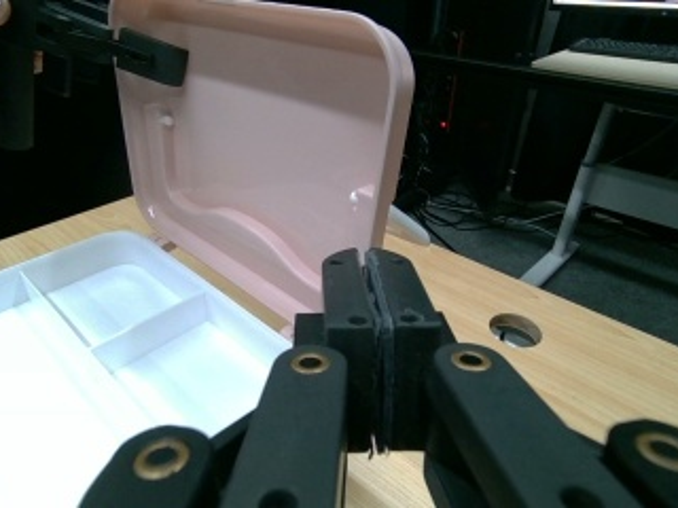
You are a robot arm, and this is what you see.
- How far away does the tray at (37, 360) sit from the point where this was shot? Answer in feet. Digits only.
= 0.9
- Checking: how far is the tray at (37, 360) from the lid at (270, 138)? Answer in feet. Digits only.
= 0.6
- closer one? point (545, 125) / the lid at (270, 138)
= lid at (270, 138)
